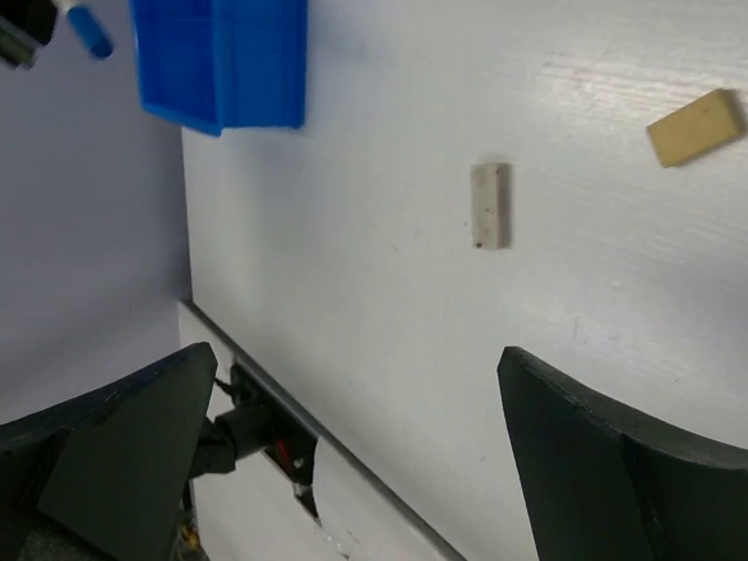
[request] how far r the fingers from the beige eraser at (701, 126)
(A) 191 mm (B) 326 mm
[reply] (A)
